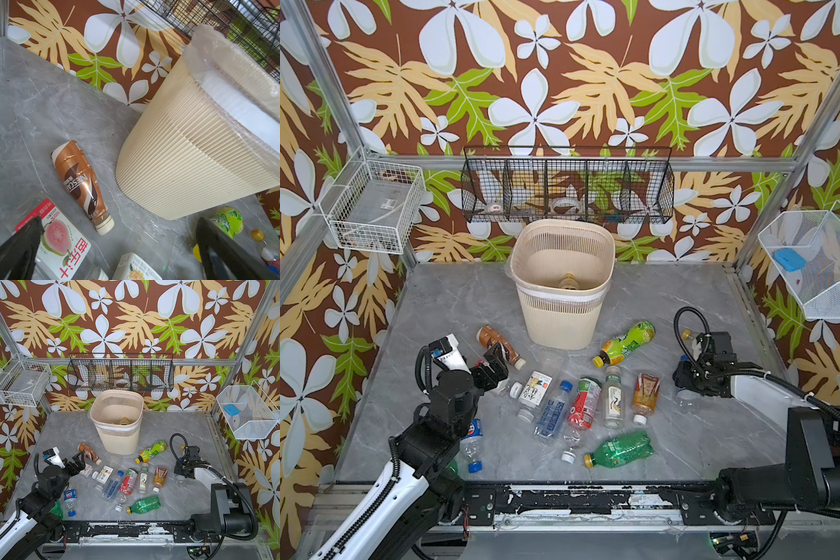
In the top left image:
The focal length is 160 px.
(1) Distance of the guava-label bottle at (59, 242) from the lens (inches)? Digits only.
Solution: 8.1
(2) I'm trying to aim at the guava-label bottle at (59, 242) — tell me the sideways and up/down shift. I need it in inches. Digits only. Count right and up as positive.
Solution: (-3.0, -4.7)
